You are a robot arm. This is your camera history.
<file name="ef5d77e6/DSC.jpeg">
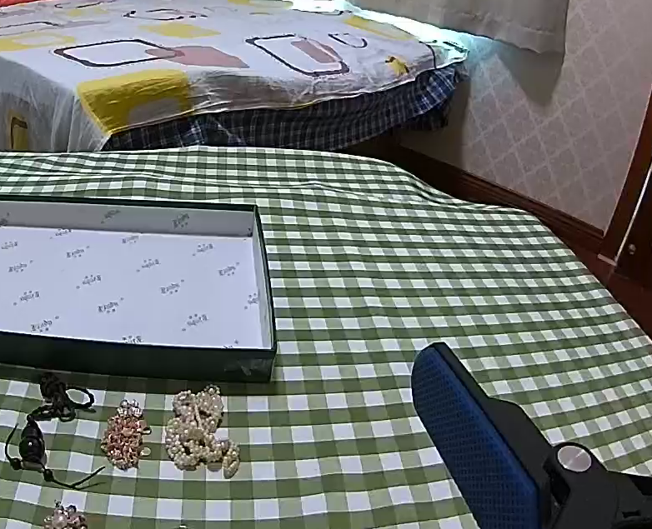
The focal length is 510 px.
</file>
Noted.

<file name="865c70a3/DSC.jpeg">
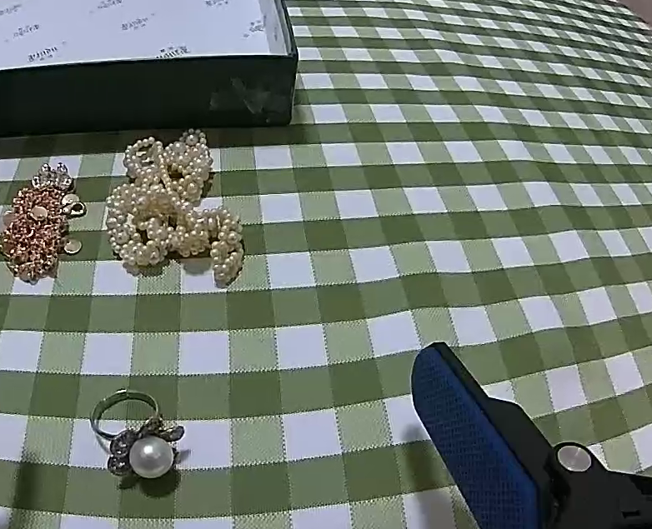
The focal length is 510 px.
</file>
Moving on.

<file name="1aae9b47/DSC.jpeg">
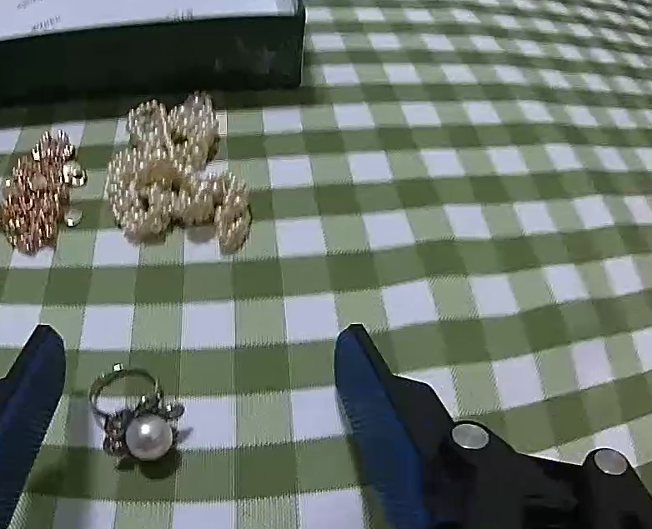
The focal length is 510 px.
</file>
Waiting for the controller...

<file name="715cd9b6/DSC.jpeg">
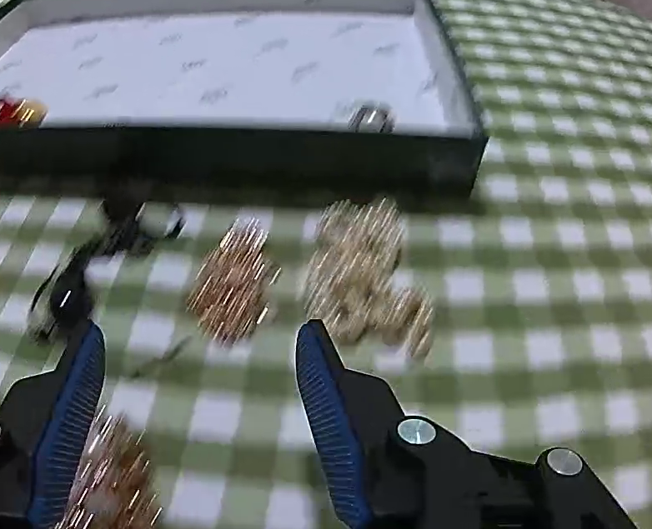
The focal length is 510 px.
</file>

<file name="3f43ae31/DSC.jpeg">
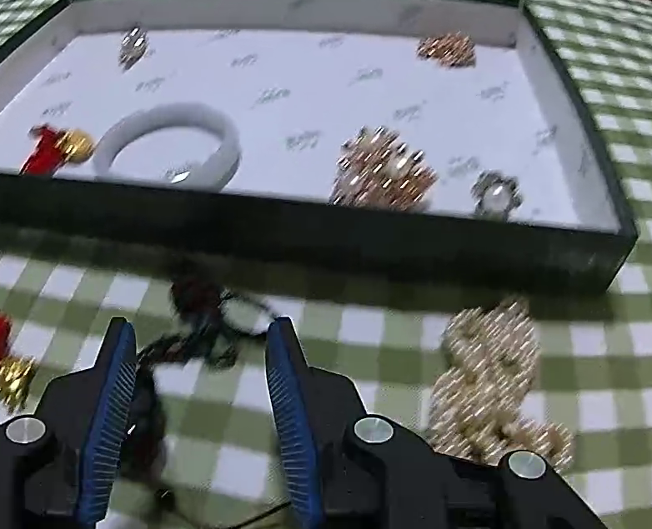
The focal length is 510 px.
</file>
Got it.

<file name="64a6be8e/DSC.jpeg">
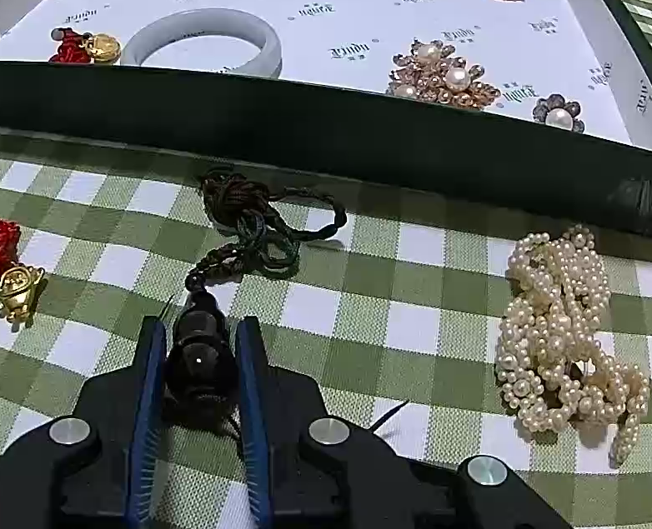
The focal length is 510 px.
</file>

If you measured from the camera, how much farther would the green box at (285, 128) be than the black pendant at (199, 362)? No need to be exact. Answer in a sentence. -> Depth difference is 4 centimeters.
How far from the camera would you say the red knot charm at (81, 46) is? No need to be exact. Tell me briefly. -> Close to 20 centimeters.
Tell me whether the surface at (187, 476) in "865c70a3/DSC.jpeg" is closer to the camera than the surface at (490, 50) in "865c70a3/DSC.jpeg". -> yes
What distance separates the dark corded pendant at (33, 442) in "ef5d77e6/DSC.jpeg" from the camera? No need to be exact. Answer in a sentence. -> That's 27 centimeters.
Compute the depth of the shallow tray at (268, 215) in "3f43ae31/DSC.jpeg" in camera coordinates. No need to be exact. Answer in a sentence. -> The shallow tray at (268, 215) in "3f43ae31/DSC.jpeg" sits about 17 centimeters away.
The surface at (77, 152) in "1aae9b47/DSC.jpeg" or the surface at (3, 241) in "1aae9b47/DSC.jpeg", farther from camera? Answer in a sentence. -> It's the surface at (77, 152) in "1aae9b47/DSC.jpeg".
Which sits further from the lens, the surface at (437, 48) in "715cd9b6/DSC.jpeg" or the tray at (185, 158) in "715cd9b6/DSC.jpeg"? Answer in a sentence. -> That's the surface at (437, 48) in "715cd9b6/DSC.jpeg".
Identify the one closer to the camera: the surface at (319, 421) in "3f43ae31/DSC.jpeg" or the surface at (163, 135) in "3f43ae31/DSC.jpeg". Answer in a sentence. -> The surface at (319, 421) in "3f43ae31/DSC.jpeg" is closest.
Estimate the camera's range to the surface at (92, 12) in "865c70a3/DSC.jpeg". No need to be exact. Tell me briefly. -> 27 centimeters from the camera.
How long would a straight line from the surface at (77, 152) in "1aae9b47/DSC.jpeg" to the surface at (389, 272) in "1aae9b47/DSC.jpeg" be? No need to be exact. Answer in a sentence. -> The distance is about 12 centimeters.
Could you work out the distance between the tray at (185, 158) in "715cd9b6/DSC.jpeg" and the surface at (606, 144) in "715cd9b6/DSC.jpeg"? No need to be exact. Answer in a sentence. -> It comes to 23 centimeters.
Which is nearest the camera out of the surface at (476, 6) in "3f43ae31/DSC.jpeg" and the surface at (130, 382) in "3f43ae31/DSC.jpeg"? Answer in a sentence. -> That's the surface at (130, 382) in "3f43ae31/DSC.jpeg".
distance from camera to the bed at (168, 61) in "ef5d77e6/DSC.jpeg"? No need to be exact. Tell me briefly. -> 88 centimeters from the camera.
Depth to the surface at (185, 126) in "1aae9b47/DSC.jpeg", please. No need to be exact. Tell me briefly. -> About 18 centimeters.
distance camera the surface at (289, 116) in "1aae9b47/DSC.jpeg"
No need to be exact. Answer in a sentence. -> The surface at (289, 116) in "1aae9b47/DSC.jpeg" sits about 20 centimeters away.
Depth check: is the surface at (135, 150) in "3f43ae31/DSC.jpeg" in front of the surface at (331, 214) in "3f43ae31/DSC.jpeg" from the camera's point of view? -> no
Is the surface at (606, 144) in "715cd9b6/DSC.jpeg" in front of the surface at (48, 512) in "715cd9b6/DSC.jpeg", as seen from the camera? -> no
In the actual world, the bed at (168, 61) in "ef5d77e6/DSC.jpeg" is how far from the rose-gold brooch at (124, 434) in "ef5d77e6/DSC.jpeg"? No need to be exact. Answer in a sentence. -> I'd say 78 centimeters.
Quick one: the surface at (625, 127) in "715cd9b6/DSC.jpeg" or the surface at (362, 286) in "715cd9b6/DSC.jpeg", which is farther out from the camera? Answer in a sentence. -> The surface at (625, 127) in "715cd9b6/DSC.jpeg" sits farther back.
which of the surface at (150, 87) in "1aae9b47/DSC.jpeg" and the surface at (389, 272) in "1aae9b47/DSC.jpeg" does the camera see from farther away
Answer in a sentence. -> The more distant is the surface at (150, 87) in "1aae9b47/DSC.jpeg".
